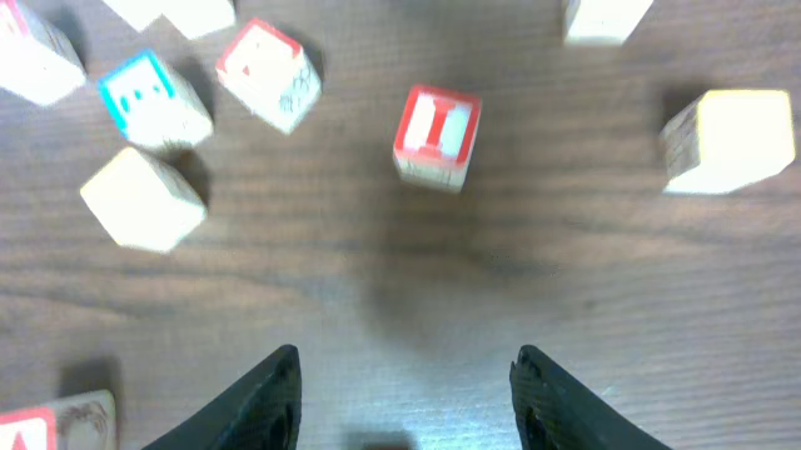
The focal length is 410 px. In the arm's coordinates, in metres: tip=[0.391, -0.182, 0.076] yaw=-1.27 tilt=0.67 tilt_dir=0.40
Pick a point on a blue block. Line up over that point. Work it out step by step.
Blue block: pixel (152, 94)
Where the gripper would land: (415, 342)
Offset right in the image ~ -0.117 m
Offset up in the image ~ 0.109 m
Image right, in the arm's axes = (cos(yaw), sin(yaw)) = (cos(-1.27), sin(-1.27)) = (0.296, -0.955)
Image up, in the arm's axes = (-sin(yaw), cos(yaw)) = (0.955, 0.296)
Move = offset right * image right + offset up * image up = -0.117 * (0.296, -0.955) + 0.109 * (0.955, 0.296) = (0.069, 0.144) m
Goal = tip + move = (0.391, -0.182) + (0.069, 0.144) = (0.460, -0.038) m
Length of the move = sqrt(0.069**2 + 0.144**2) = 0.160 m
Lined up already (within 0.02 m)? 0.160 >= 0.02, so no
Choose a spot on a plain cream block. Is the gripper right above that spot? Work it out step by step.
Plain cream block: pixel (142, 198)
Where the gripper would land: (415, 342)
Offset right in the image ~ -0.115 m
Offset up in the image ~ 0.060 m
Image right, in the arm's axes = (cos(yaw), sin(yaw)) = (cos(-1.27), sin(-1.27)) = (0.296, -0.955)
Image up, in the arm's axes = (-sin(yaw), cos(yaw)) = (0.955, 0.296)
Move = offset right * image right + offset up * image up = -0.115 * (0.296, -0.955) + 0.060 * (0.955, 0.296) = (0.023, 0.128) m
Goal = tip + move = (0.391, -0.182) + (0.023, 0.128) = (0.414, -0.054) m
Length of the move = sqrt(0.023**2 + 0.128**2) = 0.130 m
Lined up (within 0.02 m)? 0.130 >= 0.02, so no
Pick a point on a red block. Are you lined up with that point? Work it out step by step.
Red block: pixel (267, 73)
Where the gripper would land: (415, 342)
Offset right in the image ~ -0.064 m
Offset up in the image ~ 0.115 m
Image right, in the arm's axes = (cos(yaw), sin(yaw)) = (cos(-1.27), sin(-1.27)) = (0.296, -0.955)
Image up, in the arm's axes = (-sin(yaw), cos(yaw)) = (0.955, 0.296)
Move = offset right * image right + offset up * image up = -0.064 * (0.296, -0.955) + 0.115 * (0.955, 0.296) = (0.091, 0.095) m
Goal = tip + move = (0.391, -0.182) + (0.091, 0.095) = (0.482, -0.087) m
Length of the move = sqrt(0.091**2 + 0.095**2) = 0.132 m
Lined up (within 0.02 m)? 0.132 >= 0.02, so no
